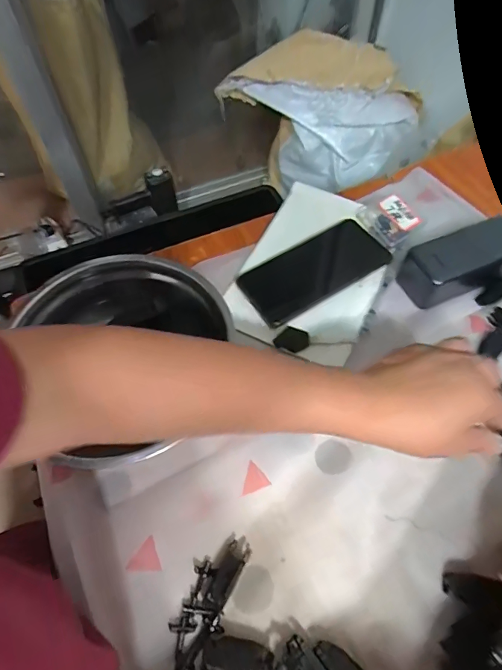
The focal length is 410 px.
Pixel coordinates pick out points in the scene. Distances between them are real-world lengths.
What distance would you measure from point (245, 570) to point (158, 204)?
1.008m

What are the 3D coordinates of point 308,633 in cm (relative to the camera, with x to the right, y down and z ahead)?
(4.3, 21.9, 30.4)

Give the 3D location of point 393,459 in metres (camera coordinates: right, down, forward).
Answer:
(0.126, 0.109, 0.363)

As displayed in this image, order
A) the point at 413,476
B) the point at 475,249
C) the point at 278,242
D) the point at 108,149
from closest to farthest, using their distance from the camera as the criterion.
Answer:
the point at 413,476
the point at 475,249
the point at 278,242
the point at 108,149

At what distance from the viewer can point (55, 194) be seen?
4.529 ft

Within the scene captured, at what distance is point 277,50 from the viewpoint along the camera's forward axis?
3.023 ft

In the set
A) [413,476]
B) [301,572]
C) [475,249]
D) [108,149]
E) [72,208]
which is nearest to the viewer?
[301,572]

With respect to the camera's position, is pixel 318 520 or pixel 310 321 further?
pixel 310 321

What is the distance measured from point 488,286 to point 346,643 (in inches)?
14.37

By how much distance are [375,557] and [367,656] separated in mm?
65

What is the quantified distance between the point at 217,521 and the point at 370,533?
0.127 m

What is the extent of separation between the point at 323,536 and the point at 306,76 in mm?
974

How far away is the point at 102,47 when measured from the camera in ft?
2.917

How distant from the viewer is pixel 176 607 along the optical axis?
308mm

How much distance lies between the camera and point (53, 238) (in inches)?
46.92

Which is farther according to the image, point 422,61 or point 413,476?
point 422,61

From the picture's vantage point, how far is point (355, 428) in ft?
0.852

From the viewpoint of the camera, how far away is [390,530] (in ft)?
1.116

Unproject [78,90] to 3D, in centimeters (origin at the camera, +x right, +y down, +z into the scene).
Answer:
(-41.5, -58.9, 99.7)

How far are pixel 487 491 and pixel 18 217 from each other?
1.525m

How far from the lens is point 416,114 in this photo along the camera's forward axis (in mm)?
1009

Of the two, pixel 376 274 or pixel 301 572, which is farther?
pixel 376 274

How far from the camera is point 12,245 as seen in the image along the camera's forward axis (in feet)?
3.882
